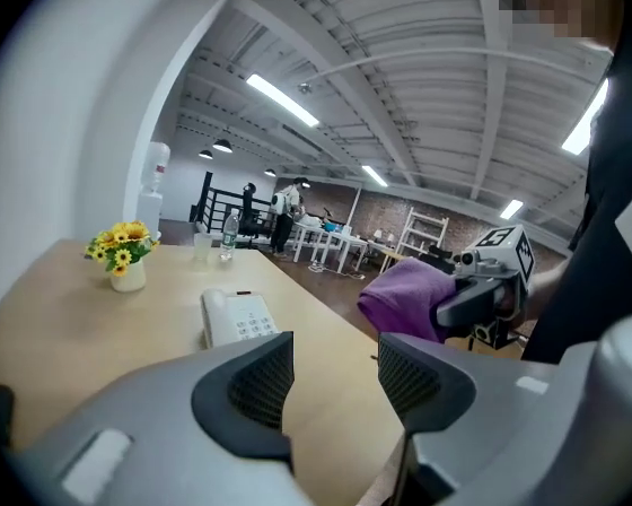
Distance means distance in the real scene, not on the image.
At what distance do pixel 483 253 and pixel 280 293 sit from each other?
0.60 meters

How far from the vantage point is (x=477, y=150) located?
1.75 meters

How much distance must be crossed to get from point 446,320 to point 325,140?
14.865 feet

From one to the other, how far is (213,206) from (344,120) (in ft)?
9.87

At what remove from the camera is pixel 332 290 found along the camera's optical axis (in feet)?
8.73

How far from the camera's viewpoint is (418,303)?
0.14 m

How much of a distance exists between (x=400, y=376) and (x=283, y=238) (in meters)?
3.42

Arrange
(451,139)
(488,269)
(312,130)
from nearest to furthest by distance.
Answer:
1. (488,269)
2. (451,139)
3. (312,130)

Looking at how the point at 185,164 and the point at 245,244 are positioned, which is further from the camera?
the point at 185,164

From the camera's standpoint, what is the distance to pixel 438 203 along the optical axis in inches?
151.56

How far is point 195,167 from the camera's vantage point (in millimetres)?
4463

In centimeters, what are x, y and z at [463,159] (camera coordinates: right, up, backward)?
(262.0, 171.4, -219.9)

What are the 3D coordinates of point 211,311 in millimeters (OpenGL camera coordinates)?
(-214, -117, -313)

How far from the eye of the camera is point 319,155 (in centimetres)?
465.2

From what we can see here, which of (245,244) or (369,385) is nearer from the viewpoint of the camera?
(369,385)

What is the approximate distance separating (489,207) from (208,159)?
8078 mm

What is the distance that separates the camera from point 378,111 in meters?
1.94

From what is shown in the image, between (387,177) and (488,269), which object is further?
(387,177)

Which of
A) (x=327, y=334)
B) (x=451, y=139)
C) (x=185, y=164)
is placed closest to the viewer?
(x=327, y=334)

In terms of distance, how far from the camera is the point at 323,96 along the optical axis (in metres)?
2.22

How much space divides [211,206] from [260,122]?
8.340 feet

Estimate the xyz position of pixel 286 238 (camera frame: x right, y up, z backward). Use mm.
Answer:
(-605, 285, -3416)

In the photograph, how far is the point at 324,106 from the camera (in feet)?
8.24
